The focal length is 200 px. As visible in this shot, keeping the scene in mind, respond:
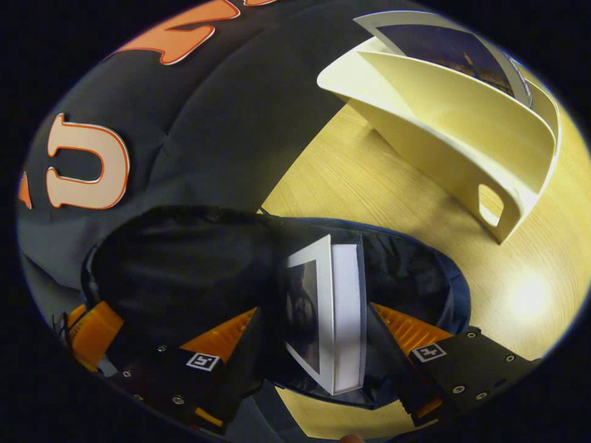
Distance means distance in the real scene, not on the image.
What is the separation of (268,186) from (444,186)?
0.365 metres

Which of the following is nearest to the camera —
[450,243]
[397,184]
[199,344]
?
[199,344]

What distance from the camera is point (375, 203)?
11.15 inches

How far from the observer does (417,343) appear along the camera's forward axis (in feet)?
0.233

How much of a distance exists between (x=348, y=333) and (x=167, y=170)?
1.365 feet

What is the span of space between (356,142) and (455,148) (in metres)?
0.284

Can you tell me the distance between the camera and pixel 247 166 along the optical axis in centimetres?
40.3

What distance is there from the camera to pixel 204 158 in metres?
0.351

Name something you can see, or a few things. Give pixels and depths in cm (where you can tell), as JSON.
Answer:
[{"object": "wooden table", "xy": [340, 184], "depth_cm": 34.5}, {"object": "cream bookshelf", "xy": [457, 141]}, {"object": "white-bordered book", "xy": [334, 307]}]

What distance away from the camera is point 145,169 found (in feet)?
0.998

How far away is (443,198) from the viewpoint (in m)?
0.200

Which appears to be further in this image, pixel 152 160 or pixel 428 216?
pixel 152 160

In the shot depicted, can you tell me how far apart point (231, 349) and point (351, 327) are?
0.077 meters

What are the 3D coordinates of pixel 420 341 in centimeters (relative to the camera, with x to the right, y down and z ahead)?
(6.5, 7.2, 7.2)

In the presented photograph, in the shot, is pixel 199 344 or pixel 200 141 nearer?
pixel 199 344

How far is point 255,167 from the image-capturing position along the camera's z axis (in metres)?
0.412

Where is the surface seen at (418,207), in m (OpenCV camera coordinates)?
(0.160, -0.022, 0.225)

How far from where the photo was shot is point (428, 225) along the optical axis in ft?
0.686
